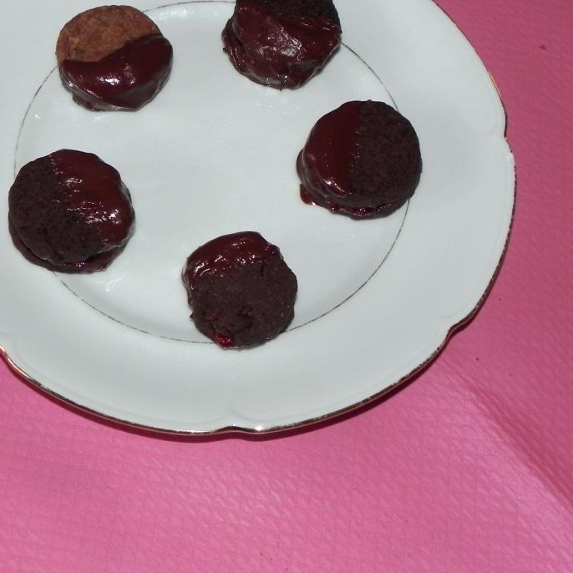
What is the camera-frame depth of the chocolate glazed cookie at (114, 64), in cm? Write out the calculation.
Edges: (55, 56), (173, 56)
Actual span across the view ≈ 5.1 cm
Span in pixels = 173 - 55 = 118 px
Focal length ≈ 1010 px
Depth = focal length · actual span / span in pixels = 1010 · 5.1 / 118 = 43.7 cm
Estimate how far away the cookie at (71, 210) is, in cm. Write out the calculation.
Edges: (8, 210), (134, 210)
Actual span across the view ≈ 5.0 cm
Span in pixels = 134 - 8 = 126 px
Depth = focal length · actual span / span in pixels = 1010 · 5.0 / 126 = 40.1 cm
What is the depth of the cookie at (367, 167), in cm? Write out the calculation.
Edges: (296, 163), (422, 163)
Actual span across the view ≈ 5.3 cm
Span in pixels = 422 - 296 = 126 px
Depth = focal length · actual span / span in pixels = 1010 · 5.3 / 126 = 42.5 cm
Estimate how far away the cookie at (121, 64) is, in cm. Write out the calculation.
Edges: (56, 56), (173, 56)
Actual span across the view ≈ 5.1 cm
Span in pixels = 173 - 56 = 117 px
Depth = focal length · actual span / span in pixels = 1010 · 5.1 / 117 = 44.0 cm
